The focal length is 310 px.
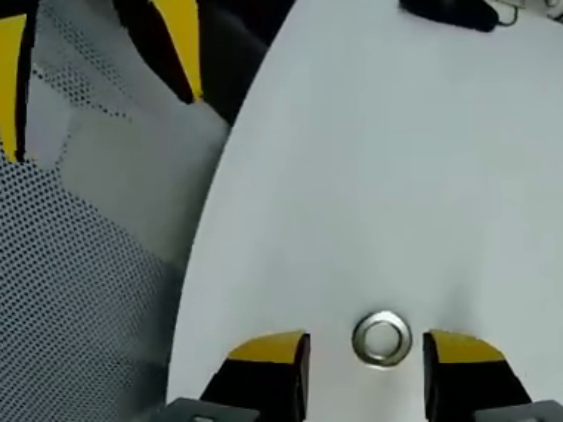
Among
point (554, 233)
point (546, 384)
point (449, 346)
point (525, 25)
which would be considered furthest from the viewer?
point (525, 25)

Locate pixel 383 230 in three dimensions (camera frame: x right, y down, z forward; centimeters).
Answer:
(6.6, 1.3, 19.7)

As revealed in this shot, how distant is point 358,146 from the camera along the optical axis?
0.223m

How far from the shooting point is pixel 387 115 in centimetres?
22.8

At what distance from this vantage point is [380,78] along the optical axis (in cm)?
24.2

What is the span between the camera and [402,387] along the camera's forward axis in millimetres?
160

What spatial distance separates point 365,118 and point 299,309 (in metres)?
0.151

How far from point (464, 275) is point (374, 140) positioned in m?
0.118

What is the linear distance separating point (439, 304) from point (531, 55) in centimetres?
28.6

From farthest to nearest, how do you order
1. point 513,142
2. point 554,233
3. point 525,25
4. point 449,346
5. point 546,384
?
point 525,25 > point 513,142 > point 554,233 > point 546,384 > point 449,346

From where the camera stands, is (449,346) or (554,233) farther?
(554,233)

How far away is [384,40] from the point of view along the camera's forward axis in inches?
10.22

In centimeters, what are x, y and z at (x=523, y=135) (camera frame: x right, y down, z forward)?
(19.8, -6.3, 19.6)

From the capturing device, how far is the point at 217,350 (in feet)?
0.637

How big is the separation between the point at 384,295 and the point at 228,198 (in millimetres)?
130

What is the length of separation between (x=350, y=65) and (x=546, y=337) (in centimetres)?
27.4

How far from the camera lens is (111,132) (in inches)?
7.18

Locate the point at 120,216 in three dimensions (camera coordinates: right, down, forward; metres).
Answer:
(-0.114, 0.005, 0.199)

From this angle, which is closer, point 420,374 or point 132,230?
point 420,374

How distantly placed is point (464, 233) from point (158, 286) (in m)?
0.231

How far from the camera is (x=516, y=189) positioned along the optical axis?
0.603ft

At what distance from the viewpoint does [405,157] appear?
0.696 feet

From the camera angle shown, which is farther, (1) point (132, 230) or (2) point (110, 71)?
(1) point (132, 230)
